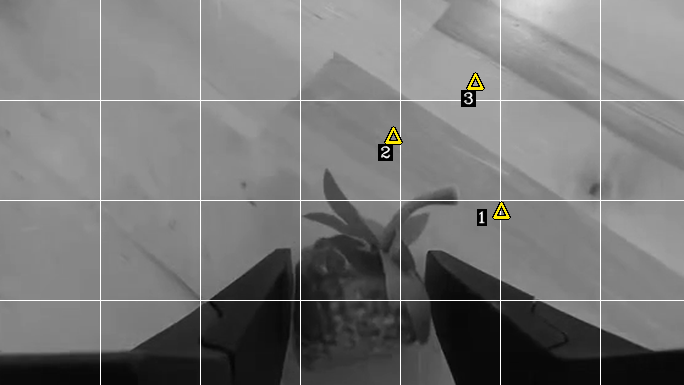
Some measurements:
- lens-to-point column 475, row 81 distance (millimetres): 133
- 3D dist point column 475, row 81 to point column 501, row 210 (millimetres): 44
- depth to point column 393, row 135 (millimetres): 128
